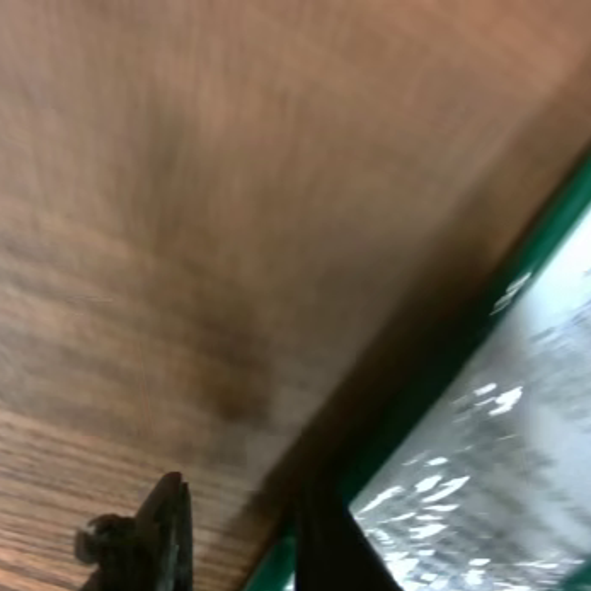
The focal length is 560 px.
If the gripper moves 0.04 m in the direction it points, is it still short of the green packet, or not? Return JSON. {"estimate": false}
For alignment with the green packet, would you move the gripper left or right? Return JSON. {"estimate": "right"}
